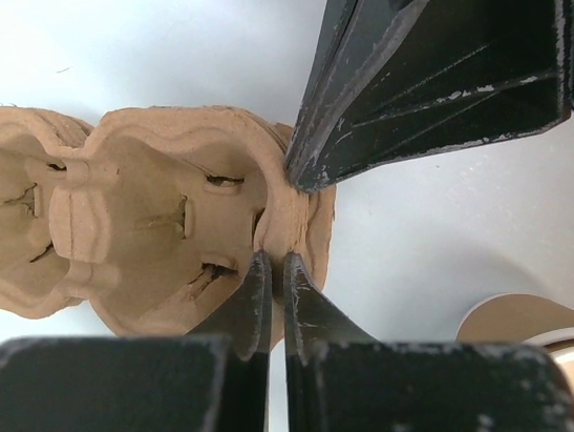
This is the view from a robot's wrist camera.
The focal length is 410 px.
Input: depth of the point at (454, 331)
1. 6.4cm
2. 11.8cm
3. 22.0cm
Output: 3
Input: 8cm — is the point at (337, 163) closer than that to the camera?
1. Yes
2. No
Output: 2
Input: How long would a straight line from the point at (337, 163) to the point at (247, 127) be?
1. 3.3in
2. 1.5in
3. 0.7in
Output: 2
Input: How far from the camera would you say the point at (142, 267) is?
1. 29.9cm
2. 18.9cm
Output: 2
